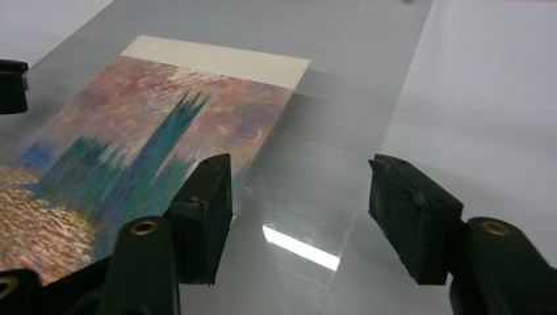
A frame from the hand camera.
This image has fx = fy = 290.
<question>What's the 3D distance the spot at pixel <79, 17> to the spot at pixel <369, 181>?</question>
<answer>Around 32.6 centimetres.</answer>
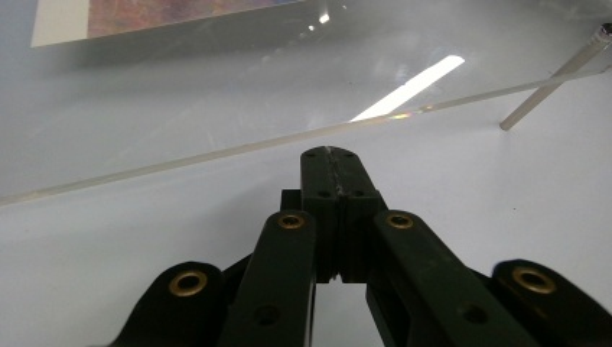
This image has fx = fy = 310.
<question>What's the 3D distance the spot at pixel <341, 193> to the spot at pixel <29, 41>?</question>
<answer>Around 18.2 centimetres.</answer>
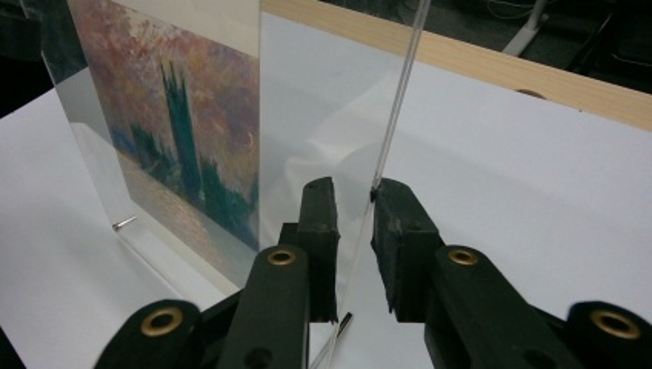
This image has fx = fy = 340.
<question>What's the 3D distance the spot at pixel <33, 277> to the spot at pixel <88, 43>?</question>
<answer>Around 25.0 centimetres.</answer>
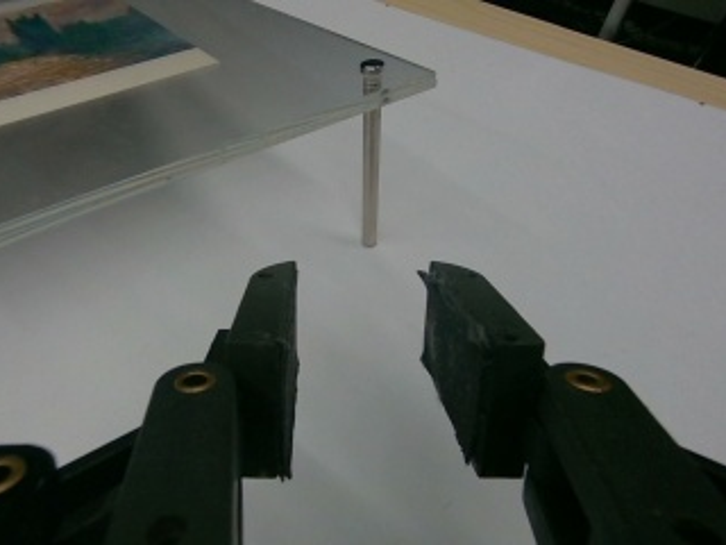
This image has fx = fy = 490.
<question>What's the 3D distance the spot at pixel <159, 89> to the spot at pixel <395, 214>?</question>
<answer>Around 10.6 centimetres.</answer>
